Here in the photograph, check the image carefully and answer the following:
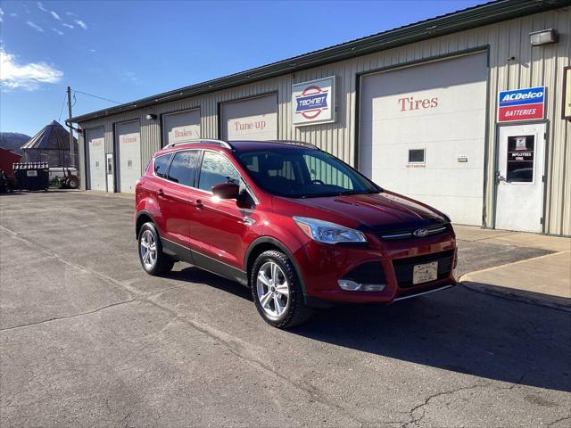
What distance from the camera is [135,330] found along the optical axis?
182 inches

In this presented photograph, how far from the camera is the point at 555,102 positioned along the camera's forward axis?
32.0 feet

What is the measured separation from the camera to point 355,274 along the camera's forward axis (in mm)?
3936

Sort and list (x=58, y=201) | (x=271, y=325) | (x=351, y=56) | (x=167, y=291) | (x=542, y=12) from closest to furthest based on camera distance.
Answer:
1. (x=271, y=325)
2. (x=167, y=291)
3. (x=542, y=12)
4. (x=351, y=56)
5. (x=58, y=201)

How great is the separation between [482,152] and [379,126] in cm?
321

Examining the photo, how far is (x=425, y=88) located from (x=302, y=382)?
409 inches

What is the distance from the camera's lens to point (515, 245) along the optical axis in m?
8.79

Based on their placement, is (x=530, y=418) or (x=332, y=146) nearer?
(x=530, y=418)

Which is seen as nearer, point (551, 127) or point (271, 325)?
point (271, 325)

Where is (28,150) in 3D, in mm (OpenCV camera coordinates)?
(-35671, -8871, 65375)

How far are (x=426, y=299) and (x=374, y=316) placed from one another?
3.24ft

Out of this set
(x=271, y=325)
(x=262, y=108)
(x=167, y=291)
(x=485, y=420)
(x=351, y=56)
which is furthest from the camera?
(x=262, y=108)

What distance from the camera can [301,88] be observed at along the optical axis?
15422 mm

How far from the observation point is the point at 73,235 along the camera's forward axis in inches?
426

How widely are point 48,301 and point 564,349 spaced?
5.51 m

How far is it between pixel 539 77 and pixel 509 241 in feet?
11.9

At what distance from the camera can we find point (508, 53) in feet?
34.1

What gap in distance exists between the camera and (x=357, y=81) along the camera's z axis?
13742 mm

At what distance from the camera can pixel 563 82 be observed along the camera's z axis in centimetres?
961

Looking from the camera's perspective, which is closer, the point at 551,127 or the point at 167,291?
the point at 167,291

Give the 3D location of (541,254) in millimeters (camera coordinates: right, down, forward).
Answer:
(4344, 690, 7988)

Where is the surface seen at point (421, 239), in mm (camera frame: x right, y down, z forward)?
(1218, 228, 4207)

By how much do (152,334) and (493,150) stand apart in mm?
9106
